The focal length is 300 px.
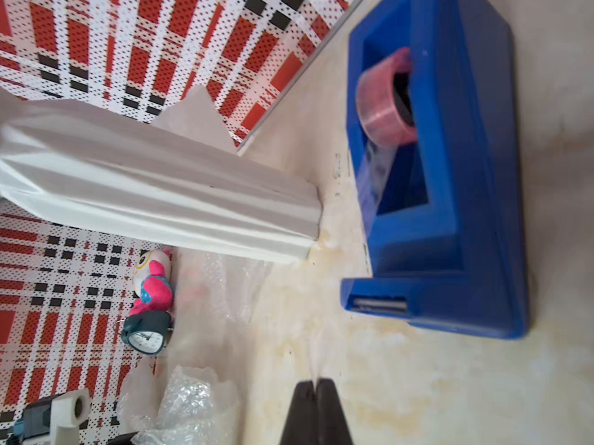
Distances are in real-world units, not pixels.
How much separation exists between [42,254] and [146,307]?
30.4cm

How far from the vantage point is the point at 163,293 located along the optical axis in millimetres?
738

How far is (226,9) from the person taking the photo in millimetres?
374

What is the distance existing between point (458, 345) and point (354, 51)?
0.155m

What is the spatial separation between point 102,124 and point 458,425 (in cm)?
26.0

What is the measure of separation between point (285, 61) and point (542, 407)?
0.442 m

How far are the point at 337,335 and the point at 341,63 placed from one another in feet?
0.790

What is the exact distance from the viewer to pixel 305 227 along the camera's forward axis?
0.270 metres

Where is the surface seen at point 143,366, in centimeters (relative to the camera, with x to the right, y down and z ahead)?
(-35.6, 31.5, 70.9)

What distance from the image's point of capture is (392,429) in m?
0.173

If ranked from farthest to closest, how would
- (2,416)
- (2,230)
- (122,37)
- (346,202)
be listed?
(2,230), (2,416), (122,37), (346,202)

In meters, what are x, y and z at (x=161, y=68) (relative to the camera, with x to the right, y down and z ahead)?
(-0.194, -0.205, 0.453)

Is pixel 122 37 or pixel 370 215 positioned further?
pixel 122 37

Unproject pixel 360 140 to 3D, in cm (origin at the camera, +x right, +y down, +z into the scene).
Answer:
(3.2, -3.7, 14.9)

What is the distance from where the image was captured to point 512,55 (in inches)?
6.07

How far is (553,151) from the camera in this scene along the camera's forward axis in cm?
13.1

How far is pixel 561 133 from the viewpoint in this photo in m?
0.130

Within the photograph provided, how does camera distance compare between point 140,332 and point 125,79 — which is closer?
point 125,79

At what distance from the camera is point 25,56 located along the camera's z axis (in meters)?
0.432

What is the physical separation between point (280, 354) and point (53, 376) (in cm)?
73.6

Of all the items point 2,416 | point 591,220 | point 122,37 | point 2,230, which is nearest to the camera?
point 591,220

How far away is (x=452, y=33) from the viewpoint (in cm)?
12.4
